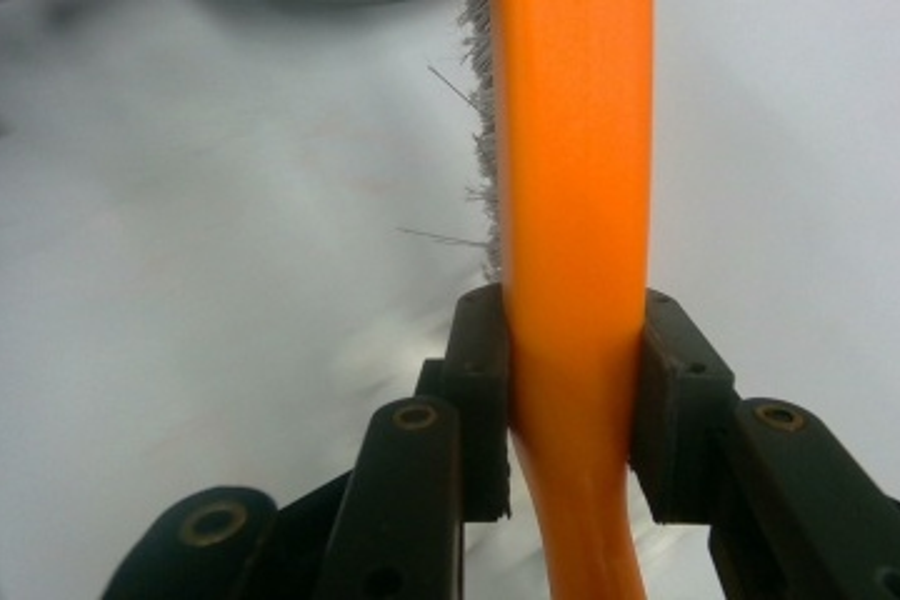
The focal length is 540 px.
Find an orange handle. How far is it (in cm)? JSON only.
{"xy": [571, 43], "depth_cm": 7.7}
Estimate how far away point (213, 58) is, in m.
0.258
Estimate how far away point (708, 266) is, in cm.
23.4
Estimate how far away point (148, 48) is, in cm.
26.0
